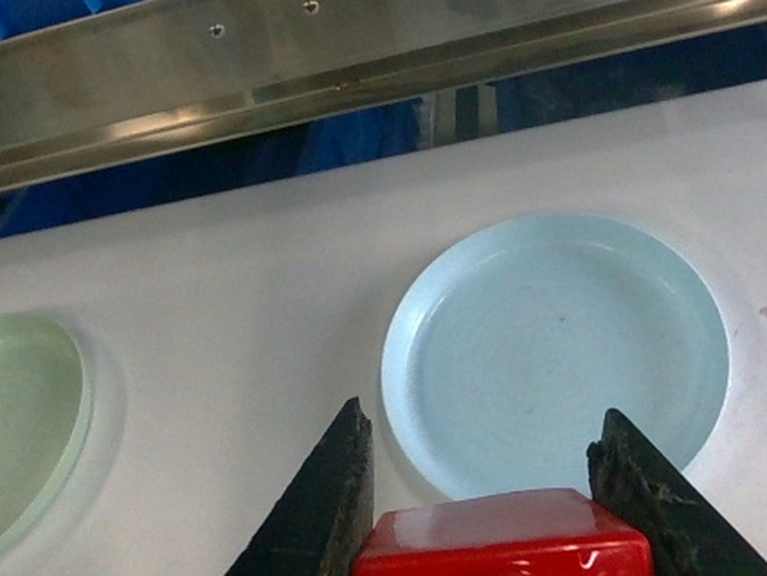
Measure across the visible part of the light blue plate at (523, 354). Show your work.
Actual size ≈ 18.1 cm
Edges: (383, 363), (726, 343)
Apparent size = √((726 − 383)² + (363 − 343)²) = 344 px
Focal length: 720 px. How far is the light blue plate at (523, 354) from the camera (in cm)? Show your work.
Depth = focal length × actual size ÷ apparent size = 720 × 18.1 ÷ 344 = 37.9 cm
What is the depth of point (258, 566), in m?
0.068
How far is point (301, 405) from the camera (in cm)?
42.9
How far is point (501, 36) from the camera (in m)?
0.401
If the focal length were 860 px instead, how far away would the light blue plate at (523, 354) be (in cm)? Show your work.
Depth = focal length × actual size ÷ apparent size = 860 × 18.1 ÷ 344 = 45.3 cm
